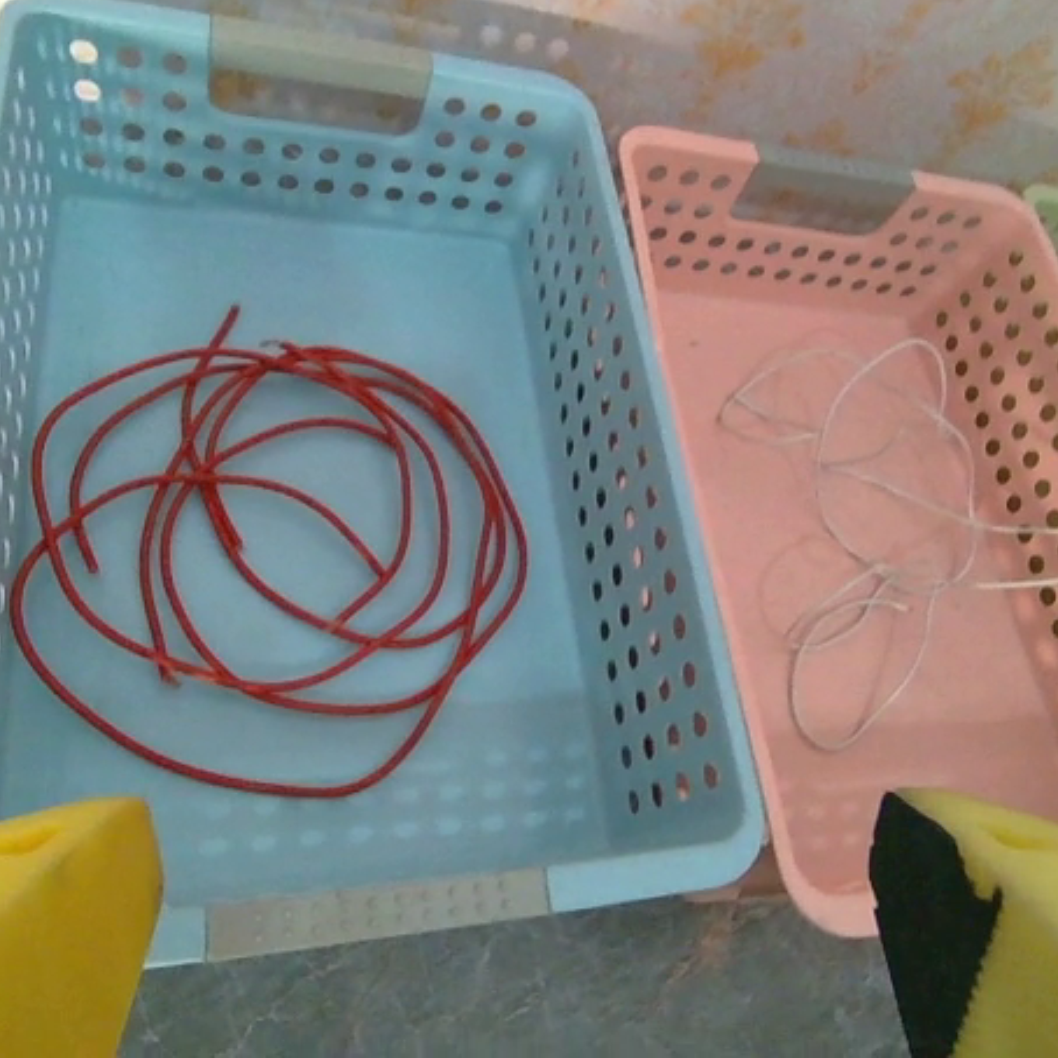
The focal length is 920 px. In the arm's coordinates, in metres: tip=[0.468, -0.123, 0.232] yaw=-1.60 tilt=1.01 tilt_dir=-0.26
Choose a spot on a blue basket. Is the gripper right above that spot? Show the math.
Blue basket: pixel (322, 68)
Going straight down, the gripper lands at: (311, 935)
Error right in the picture ≈ -0.025 m
Error up in the picture ≈ 0.284 m
Picture right, in the arm's axes = (cos(yaw), sin(yaw)) = (cos(-1.60), sin(-1.60)) = (-0.029, -1.000)
Picture up, in the arm's axes = (-sin(yaw), cos(yaw)) = (1.000, -0.029)
Move = error right * picture right + error up * picture up = -0.025 * (-0.029, -1.000) + 0.284 * (1.000, -0.029) = (0.285, 0.017) m
Target = tip + move = (0.468, -0.123) + (0.285, 0.017) = (0.753, -0.106) m
Distance to move = sqrt(0.285^2 + 0.017^2) = 0.286 m
Lined up (within 0.02 m)? 0.286 >= 0.02, so no
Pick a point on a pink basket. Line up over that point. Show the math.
Pink basket: pixel (823, 185)
Going straight down, the gripper lands at: (311, 935)
Error right in the picture ≈ 0.187 m
Error up in the picture ≈ 0.296 m
Picture right, in the arm's axes = (cos(yaw), sin(yaw)) = (cos(-1.60), sin(-1.60)) = (-0.029, -1.000)
Picture up, in the arm's axes = (-sin(yaw), cos(yaw)) = (1.000, -0.029)
Move = error right * picture right + error up * picture up = 0.187 * (-0.029, -1.000) + 0.296 * (1.000, -0.029) = (0.291, -0.196) m
Target = tip + move = (0.468, -0.123) + (0.291, -0.196) = (0.759, -0.319) m
Distance to move = sqrt(0.291^2 + (-0.196)^2) = 0.351 m
Lined up before moving (within 0.02 m)? 0.351 >= 0.02, so no
